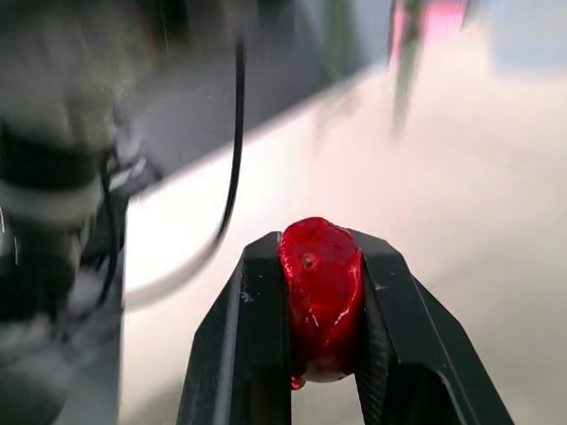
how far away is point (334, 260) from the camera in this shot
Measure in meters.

0.071

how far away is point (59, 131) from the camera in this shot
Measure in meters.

0.189

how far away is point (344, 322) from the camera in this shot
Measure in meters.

0.065

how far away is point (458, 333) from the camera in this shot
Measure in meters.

0.061

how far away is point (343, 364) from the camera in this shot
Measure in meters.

0.068

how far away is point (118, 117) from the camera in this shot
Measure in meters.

0.211

